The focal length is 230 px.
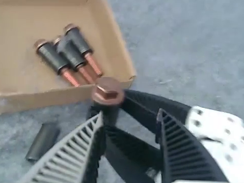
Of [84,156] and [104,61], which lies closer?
[84,156]

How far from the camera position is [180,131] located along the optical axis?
0.351 feet

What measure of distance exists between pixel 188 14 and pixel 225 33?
0.066 m

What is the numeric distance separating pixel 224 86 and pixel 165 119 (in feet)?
0.703

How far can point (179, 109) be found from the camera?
148mm

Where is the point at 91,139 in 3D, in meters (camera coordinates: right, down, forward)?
(-0.014, 0.022, 0.108)

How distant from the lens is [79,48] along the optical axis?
256 mm

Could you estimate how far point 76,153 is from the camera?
9.9cm

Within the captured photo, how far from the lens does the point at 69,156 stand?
0.097 metres

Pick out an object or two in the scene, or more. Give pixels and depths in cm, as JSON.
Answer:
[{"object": "loose sleeve", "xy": [42, 141], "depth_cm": 19.9}]

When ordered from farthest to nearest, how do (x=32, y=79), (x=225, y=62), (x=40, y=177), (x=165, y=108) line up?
1. (x=225, y=62)
2. (x=32, y=79)
3. (x=165, y=108)
4. (x=40, y=177)

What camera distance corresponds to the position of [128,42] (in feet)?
0.981

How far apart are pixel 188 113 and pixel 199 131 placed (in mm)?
15

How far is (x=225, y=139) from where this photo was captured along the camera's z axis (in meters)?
0.125

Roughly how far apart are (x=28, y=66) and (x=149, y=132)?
0.145 metres

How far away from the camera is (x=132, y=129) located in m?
0.238

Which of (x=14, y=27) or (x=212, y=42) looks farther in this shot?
(x=212, y=42)

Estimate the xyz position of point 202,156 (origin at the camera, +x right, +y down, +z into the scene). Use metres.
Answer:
(0.032, 0.026, 0.091)
